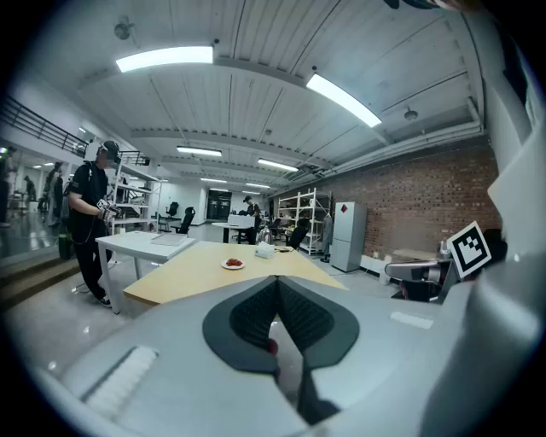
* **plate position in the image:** column 226, row 266
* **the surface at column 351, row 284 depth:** 1.91 m
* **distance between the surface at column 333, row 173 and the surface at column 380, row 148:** 1.44 m
